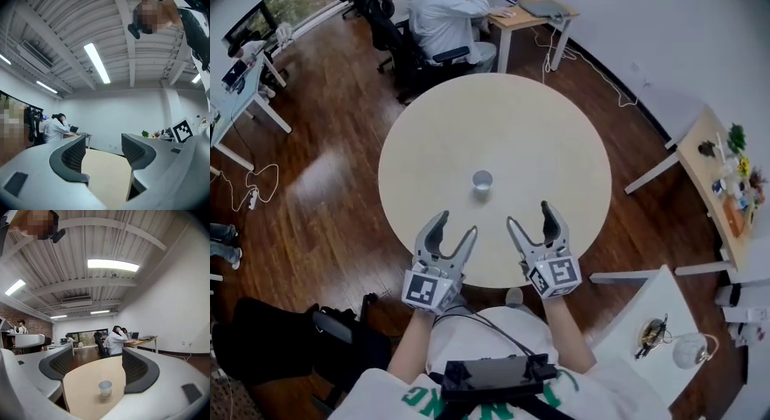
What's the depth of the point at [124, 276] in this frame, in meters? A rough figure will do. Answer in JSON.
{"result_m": 2.2}

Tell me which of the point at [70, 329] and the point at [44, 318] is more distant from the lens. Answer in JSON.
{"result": "point at [70, 329]"}

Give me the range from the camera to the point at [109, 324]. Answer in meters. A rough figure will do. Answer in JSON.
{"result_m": 5.1}

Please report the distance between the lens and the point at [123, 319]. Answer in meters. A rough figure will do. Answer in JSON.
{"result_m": 4.1}

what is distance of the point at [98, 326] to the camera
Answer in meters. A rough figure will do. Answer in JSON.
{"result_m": 4.8}

